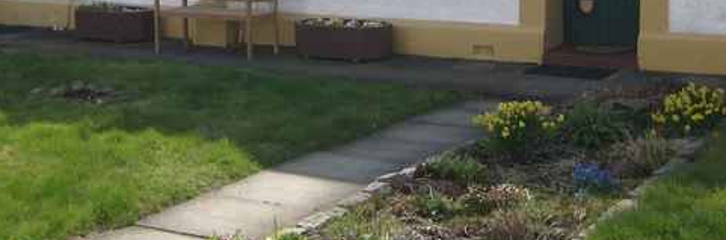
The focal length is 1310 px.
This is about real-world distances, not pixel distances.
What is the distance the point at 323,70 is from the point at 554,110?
11.1 feet

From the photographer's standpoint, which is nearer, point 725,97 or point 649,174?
point 649,174

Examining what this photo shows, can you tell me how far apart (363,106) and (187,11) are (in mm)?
4084

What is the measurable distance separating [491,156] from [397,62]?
4733 millimetres

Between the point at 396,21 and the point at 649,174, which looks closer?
the point at 649,174

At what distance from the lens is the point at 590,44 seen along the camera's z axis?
13164 mm

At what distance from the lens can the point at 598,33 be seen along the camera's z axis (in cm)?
1309

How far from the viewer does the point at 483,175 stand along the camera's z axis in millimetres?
7852

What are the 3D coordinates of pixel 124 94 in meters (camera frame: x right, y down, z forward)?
(-2.04, -0.22, 11.28)

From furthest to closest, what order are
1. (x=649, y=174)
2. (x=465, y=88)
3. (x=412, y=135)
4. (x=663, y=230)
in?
(x=465, y=88) → (x=412, y=135) → (x=649, y=174) → (x=663, y=230)

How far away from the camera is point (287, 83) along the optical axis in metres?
11.6

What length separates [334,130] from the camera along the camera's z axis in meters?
9.62

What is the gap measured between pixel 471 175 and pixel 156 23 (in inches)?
281

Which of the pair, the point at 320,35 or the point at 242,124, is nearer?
the point at 242,124

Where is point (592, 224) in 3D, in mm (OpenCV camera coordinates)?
(1186, 538, 6703)

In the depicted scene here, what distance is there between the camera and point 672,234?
636 cm

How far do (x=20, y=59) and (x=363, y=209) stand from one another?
6.97m

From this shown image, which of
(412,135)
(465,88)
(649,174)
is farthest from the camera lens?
(465,88)

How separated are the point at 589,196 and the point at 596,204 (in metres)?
0.19

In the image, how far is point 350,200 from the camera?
24.5 ft

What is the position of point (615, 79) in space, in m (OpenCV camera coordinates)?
(2.27, -0.37, 11.68)

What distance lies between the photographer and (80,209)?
24.1 ft

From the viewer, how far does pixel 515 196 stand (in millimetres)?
7294
